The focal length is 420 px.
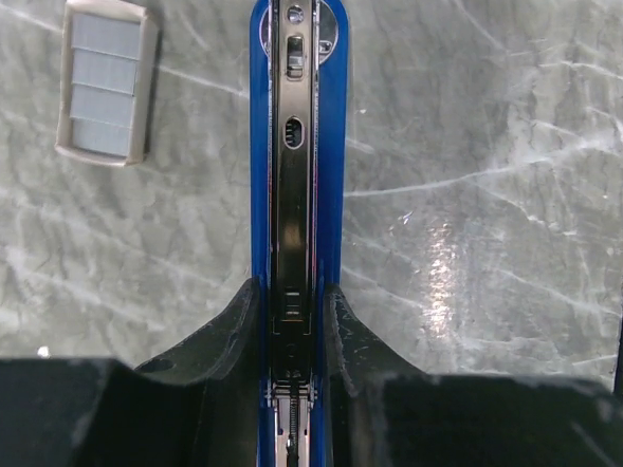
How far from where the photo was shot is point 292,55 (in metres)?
0.127

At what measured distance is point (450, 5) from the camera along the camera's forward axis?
0.511 feet

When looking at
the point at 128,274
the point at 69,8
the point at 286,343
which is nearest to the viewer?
the point at 286,343

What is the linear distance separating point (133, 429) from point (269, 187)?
0.102 metres

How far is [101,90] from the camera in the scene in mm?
158

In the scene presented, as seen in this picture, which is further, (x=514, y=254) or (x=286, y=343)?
(x=514, y=254)

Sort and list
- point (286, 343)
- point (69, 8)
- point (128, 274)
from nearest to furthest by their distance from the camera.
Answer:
1. point (286, 343)
2. point (69, 8)
3. point (128, 274)

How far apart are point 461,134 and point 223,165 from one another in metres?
0.096

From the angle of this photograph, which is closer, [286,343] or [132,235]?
[286,343]

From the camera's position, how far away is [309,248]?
0.130 metres

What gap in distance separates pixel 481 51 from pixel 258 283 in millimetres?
121

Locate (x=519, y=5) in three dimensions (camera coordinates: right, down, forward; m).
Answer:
(0.078, -0.085, 0.154)

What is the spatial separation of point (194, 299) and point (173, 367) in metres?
0.109

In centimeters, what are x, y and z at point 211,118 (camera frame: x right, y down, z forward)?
(-4.1, -4.6, 16.9)

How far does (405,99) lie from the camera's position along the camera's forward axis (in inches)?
6.37

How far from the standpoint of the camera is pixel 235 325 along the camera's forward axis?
0.331ft

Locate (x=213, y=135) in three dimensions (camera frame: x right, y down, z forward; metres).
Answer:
(-0.040, -0.040, 0.169)

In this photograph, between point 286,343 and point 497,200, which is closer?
point 286,343

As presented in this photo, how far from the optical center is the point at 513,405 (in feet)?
0.104

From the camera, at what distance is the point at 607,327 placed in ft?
0.555

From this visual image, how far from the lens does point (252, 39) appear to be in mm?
153

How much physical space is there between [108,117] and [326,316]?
117 millimetres

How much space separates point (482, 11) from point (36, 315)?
0.746ft
